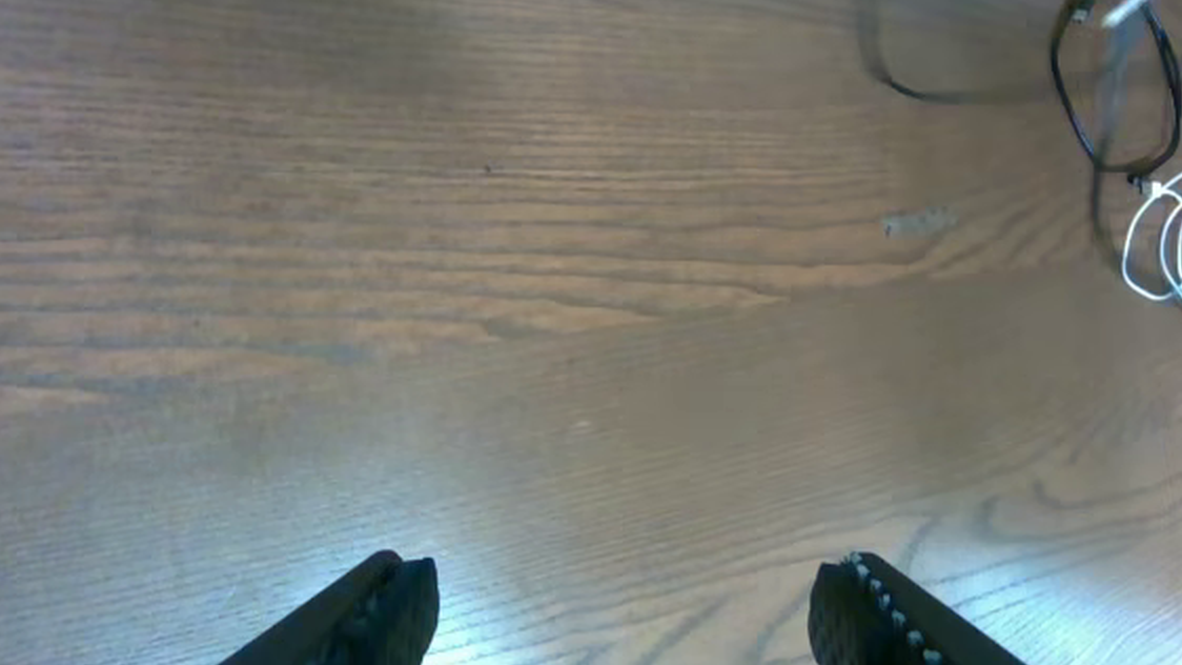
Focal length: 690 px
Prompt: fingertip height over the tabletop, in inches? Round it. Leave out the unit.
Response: 11

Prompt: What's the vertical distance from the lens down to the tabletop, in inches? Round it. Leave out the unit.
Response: 14

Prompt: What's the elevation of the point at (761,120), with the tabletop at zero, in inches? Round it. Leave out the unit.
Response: 0

